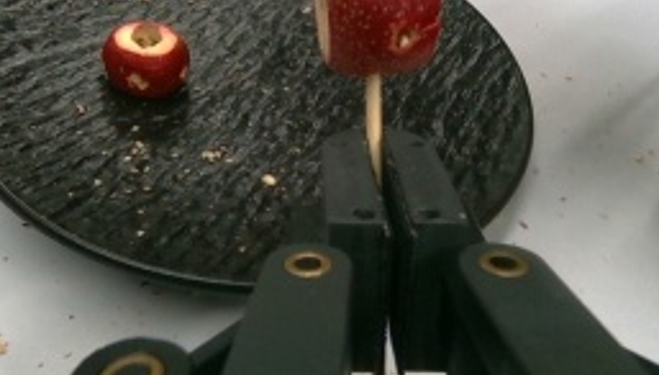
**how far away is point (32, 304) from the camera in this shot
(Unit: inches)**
Roughly 6 in

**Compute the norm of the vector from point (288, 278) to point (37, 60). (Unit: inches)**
Roughly 6 in

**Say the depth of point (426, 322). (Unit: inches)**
Roughly 3 in

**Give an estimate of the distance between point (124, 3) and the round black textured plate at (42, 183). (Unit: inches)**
Roughly 4 in

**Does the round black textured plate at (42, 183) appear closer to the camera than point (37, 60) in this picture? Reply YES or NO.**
YES

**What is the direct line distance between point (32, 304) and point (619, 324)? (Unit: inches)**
Roughly 7 in

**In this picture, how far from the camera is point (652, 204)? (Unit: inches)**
Roughly 9 in

